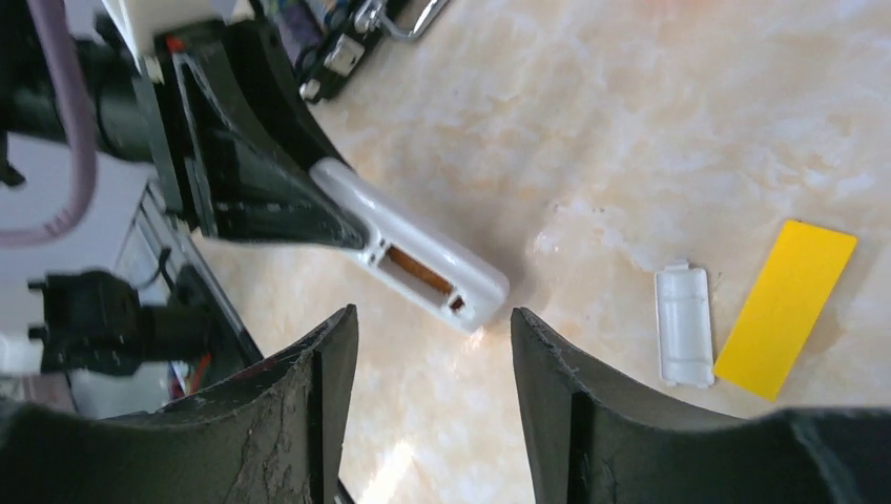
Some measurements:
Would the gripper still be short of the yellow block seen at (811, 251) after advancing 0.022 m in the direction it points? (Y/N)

Y

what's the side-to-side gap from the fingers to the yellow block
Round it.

right: 0.16 m

